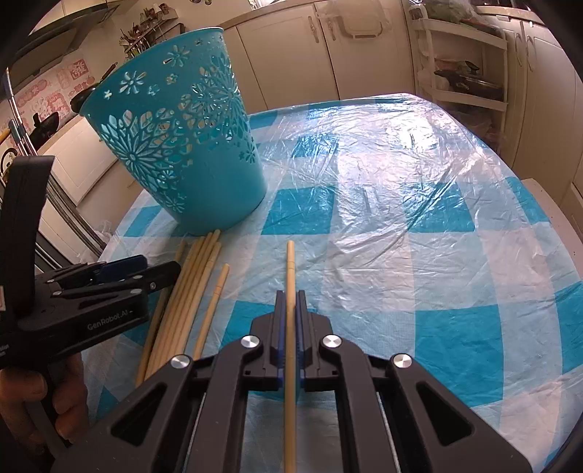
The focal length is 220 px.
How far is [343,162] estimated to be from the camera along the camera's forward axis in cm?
20.8

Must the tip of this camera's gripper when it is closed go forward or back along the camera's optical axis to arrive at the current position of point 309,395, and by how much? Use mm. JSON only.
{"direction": "back", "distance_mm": 37}

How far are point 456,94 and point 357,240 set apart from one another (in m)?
0.828

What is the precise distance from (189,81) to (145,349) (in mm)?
187

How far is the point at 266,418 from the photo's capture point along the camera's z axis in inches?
3.51

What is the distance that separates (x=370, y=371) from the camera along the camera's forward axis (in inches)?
2.43

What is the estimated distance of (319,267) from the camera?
0.466 ft

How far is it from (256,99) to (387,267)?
3.767 feet

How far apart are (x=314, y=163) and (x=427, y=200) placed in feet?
0.388

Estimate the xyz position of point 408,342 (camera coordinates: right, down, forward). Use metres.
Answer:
(0.060, 0.051, 0.095)

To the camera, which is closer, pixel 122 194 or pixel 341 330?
pixel 341 330

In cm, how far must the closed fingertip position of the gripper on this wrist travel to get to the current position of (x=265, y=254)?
4.7

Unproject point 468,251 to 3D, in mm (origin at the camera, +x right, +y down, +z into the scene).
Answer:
(115, 5, 112)

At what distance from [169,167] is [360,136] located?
0.670ft

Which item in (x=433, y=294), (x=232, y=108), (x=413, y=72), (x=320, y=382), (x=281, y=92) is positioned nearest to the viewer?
(x=320, y=382)

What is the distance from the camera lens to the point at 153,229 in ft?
0.760

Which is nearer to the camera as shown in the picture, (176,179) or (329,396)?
(329,396)

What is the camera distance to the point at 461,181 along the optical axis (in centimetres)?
14.7

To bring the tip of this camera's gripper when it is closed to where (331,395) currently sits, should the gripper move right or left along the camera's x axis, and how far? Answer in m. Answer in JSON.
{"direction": "right", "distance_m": 0.018}

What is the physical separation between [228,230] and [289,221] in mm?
56

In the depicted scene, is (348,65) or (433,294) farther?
(348,65)

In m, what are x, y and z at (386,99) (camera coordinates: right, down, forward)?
(0.151, -0.230, 0.280)

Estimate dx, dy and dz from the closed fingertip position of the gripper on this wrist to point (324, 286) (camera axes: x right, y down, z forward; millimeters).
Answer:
(18, -11, 3)

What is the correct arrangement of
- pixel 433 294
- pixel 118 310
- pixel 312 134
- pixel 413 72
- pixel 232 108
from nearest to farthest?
pixel 118 310, pixel 433 294, pixel 232 108, pixel 312 134, pixel 413 72

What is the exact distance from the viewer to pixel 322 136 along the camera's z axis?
0.251 m

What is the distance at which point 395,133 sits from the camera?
218mm

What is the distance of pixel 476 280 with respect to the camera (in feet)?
0.324
